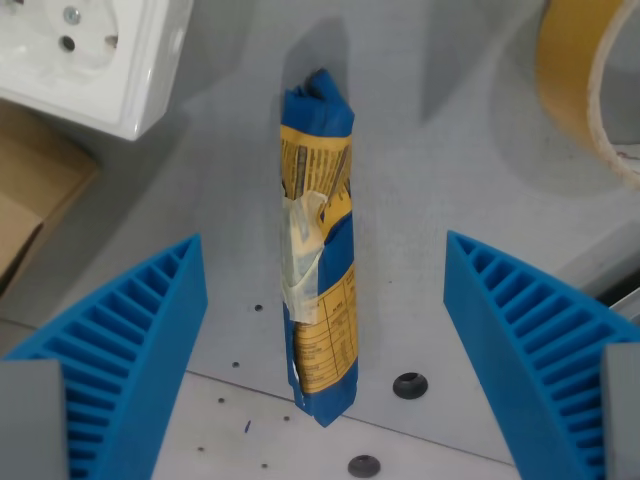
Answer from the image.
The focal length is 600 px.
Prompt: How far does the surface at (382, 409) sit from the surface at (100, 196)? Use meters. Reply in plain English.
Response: The actual distance between the surface at (100, 196) and the surface at (382, 409) is close to 0.175 m.

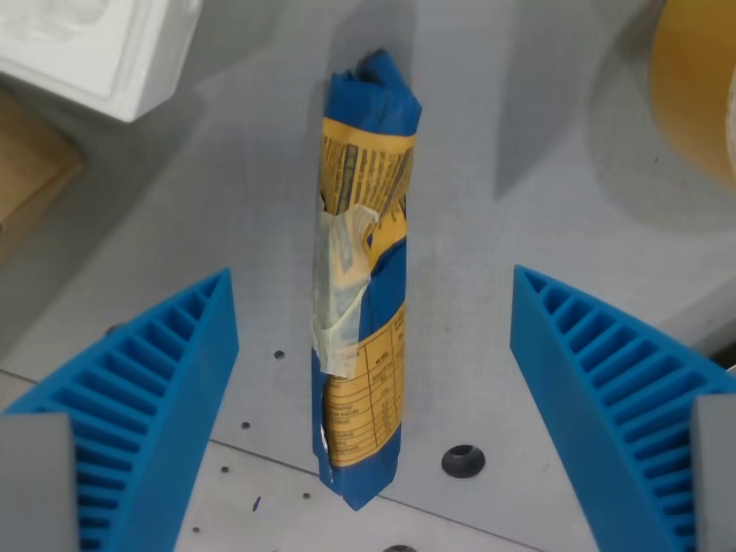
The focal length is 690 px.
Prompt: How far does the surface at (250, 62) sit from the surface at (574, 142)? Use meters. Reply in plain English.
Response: The actual distance between the surface at (574, 142) and the surface at (250, 62) is close to 0.105 m.

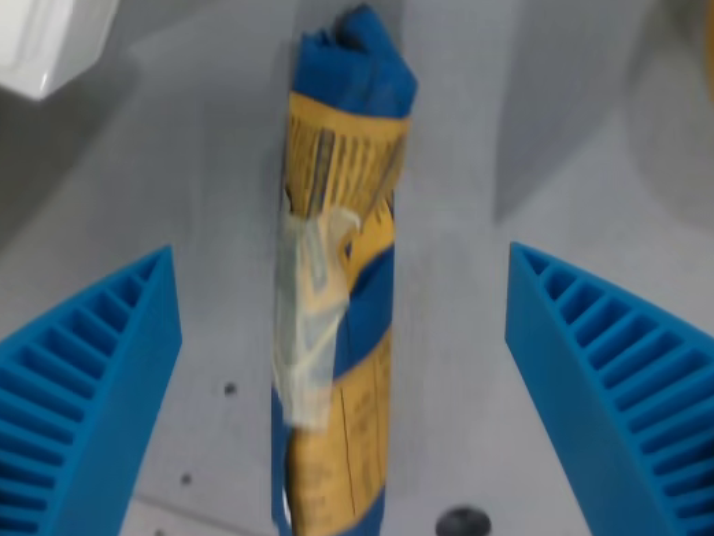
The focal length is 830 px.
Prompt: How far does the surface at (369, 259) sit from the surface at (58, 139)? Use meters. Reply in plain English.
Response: The actual distance between the surface at (58, 139) and the surface at (369, 259) is close to 0.084 m.

